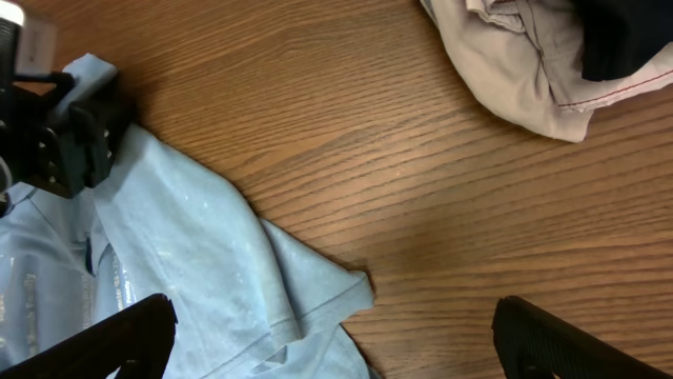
Prompt: Gripper-to-beige garment near column 505, row 63 alignment offset, please. I need it in meters.
Response: right by 0.108 meters / up by 0.054 meters

Prompt: Gripper-to-black garment near column 620, row 38 alignment offset, please. I need it in meters.
Response: right by 0.133 meters / up by 0.069 meters

Prompt: What advance is still needed to bring the fingertips level with the beige garment near column 505, row 63 in meters?
Response: 0.157 meters

